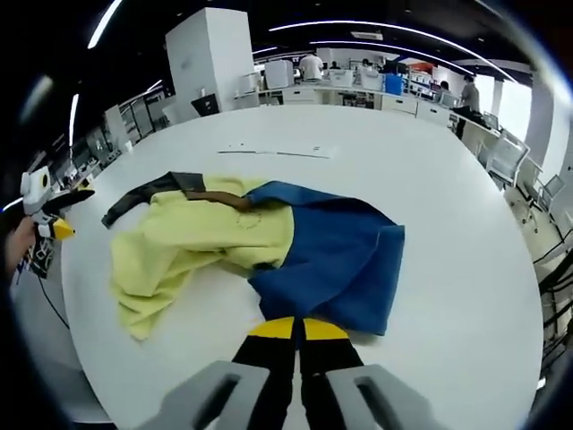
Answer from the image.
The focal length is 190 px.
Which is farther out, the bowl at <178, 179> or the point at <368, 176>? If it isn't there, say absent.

absent

Give a pixel on any garment, and its distance along the optical axis in centimeters. If it isn't there, say absent.

<260, 246>, 18.8 cm

Please report how much more distance separates the camera from the point at <159, 101> than from the round white table at <430, 152>. Report lengths in centimeters. Number only. If it isn't there, say absent.

331.1

Measure the point at <237, 314> to the point at <312, 95>, straight line. Report lengths in centimeters. Number only.

233.0

Estimate, in the real 3D scene, the distance from the point at <241, 223> to the point at <382, 313>. Report lengths in centimeters. Number only.

19.2

